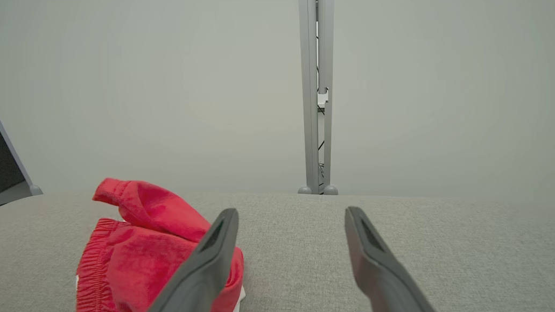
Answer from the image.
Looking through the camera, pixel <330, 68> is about 64.3 cm away.
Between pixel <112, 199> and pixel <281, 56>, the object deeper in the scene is pixel <281, 56>.
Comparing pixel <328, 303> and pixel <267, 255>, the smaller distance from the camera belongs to pixel <328, 303>.
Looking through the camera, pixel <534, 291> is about 21.6 cm away.
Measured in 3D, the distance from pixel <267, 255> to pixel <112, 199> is 16.4 cm.
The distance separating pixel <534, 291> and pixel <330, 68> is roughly 55.0 cm.
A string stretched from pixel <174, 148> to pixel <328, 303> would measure 67.6 cm.
